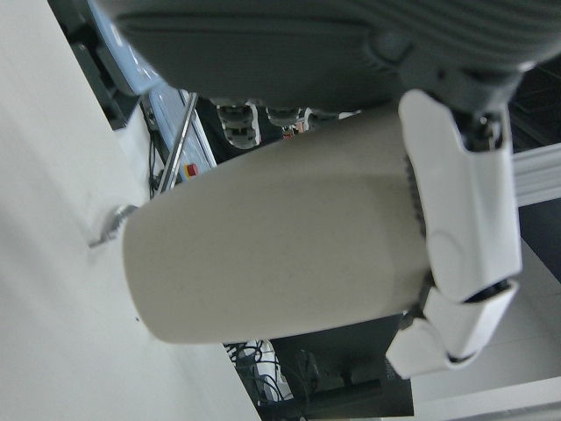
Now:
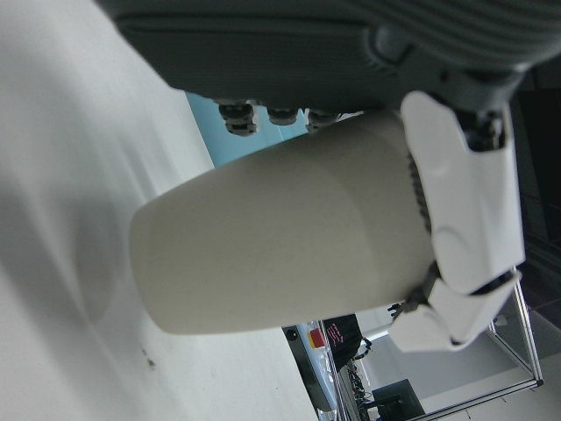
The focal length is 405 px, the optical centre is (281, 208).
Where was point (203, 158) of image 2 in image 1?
out of view
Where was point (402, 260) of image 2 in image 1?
moved
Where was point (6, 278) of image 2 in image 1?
out of view
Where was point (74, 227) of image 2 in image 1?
out of view
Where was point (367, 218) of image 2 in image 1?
moved
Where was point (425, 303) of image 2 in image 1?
on the gripper
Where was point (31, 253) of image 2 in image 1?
out of view
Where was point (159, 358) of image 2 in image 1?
out of view
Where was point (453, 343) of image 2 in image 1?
on the gripper
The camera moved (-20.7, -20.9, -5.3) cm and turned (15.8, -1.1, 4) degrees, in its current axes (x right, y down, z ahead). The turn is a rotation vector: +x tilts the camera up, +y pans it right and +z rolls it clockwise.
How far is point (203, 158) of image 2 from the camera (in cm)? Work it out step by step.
In image 1: out of view, so can't triangulate
Estimated depth: about 43.7 cm
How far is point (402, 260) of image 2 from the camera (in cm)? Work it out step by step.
In image 1: it moved, so can't triangulate
Estimated depth: about 10.3 cm
